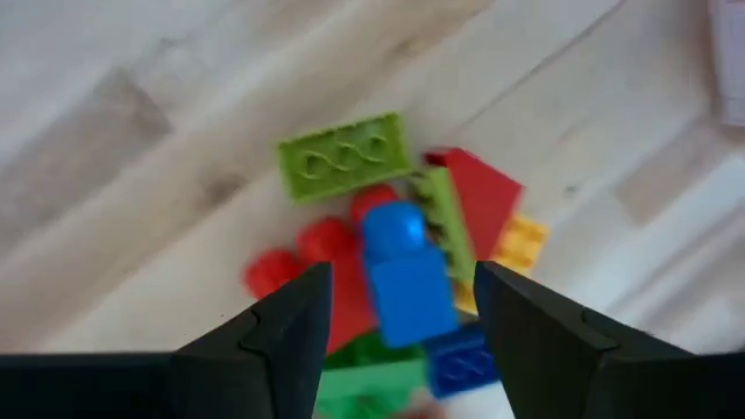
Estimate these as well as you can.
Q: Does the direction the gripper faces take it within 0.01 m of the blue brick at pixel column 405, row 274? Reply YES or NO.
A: NO
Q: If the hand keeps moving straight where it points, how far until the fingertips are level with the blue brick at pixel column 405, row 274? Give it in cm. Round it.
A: 5 cm more.
